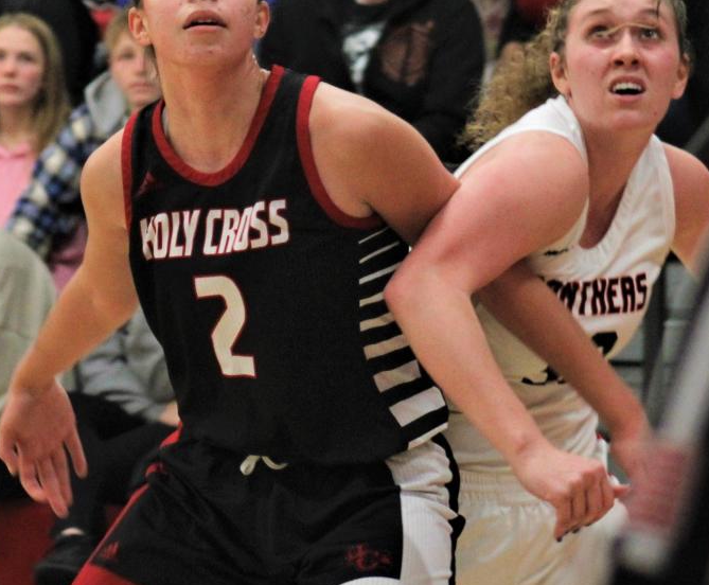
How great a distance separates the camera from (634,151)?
6447mm

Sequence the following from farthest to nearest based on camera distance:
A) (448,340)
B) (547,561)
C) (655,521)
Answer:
(547,561) > (448,340) > (655,521)

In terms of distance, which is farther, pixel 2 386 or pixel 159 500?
pixel 2 386

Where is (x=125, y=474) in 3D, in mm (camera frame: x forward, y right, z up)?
(10720, -675, -536)

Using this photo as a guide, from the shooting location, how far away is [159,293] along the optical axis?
604 cm

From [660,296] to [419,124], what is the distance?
173cm

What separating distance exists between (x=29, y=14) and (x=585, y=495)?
26.3 feet

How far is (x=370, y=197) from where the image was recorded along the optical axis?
5.80 meters

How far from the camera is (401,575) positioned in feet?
18.3

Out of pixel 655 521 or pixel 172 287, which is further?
pixel 172 287

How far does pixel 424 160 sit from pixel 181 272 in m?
0.45

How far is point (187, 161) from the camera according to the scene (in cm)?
599

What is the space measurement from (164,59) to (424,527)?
0.92m

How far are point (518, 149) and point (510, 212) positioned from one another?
0.26 meters

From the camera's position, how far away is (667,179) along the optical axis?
6.61 meters

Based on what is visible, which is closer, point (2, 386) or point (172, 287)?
point (172, 287)

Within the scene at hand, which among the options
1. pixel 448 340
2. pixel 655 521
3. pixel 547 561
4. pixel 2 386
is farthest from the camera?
pixel 2 386

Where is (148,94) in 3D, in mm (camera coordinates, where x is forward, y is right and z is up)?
(12014, -679, 653)

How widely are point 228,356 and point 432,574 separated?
51 centimetres

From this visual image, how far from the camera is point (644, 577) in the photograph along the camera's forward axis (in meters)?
2.32

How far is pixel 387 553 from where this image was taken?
5.61 meters

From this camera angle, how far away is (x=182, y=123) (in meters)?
6.04

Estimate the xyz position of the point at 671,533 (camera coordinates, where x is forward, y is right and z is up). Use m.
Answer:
(2.31, 0.20, -0.15)
